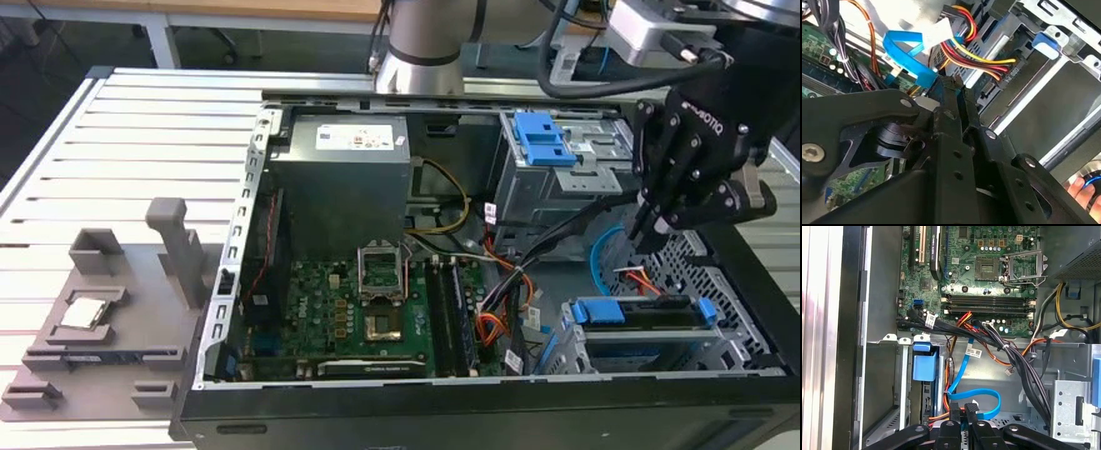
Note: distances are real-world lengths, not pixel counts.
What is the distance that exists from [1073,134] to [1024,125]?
3.46 inches

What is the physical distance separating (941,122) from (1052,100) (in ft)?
0.619

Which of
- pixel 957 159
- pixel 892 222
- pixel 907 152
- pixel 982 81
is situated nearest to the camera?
pixel 892 222

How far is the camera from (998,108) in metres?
0.207

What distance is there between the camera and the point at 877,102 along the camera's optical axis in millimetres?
101

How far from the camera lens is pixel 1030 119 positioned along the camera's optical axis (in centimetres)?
28.9

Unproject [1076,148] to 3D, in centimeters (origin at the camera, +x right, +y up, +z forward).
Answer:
(8.8, -2.6, 20.7)

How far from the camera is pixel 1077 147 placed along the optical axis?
20.7 cm

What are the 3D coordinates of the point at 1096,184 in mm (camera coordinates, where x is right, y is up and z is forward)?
(219, -111, 442)

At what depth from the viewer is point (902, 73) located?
0.328 metres

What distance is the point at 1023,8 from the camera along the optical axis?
7.28 inches

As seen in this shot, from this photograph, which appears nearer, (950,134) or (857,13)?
(950,134)

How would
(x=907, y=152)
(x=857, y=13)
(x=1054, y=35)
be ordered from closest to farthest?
(x=907, y=152)
(x=1054, y=35)
(x=857, y=13)

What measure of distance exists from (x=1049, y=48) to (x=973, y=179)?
4.70 inches

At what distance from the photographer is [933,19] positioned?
0.317 metres

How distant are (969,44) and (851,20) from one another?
14.4 cm

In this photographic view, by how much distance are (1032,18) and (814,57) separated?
241mm

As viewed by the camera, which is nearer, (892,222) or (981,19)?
(892,222)

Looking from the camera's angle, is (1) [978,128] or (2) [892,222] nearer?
(2) [892,222]

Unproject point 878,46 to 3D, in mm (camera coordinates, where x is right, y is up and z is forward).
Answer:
(-81, 73, 312)

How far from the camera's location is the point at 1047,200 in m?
0.107

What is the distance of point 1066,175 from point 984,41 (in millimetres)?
118

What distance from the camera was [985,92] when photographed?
0.201 metres
